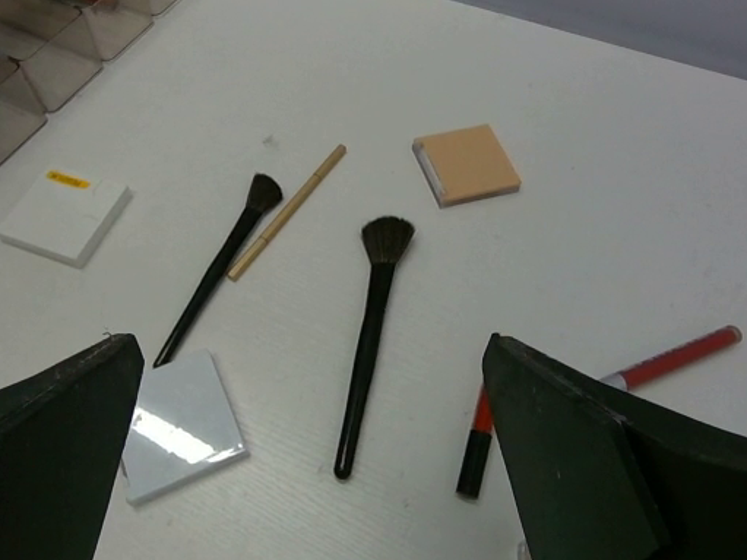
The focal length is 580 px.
[INFO] the tan square compact lateral side relative to the gripper: Right
[INFO] fingertip-to-wooden stick lateral offset: Left: 2 cm
[INFO] fingertip closer (the slim black brush seen at (218,271) or the large black brush seen at (370,342)): The large black brush
[INFO] sideways offset of the black-capped lip tube from fingertips: Right: 10 cm
[INFO] distance from camera to the black-capped lip tube: 34 cm
[INFO] the wooden stick camera distance: 44 cm
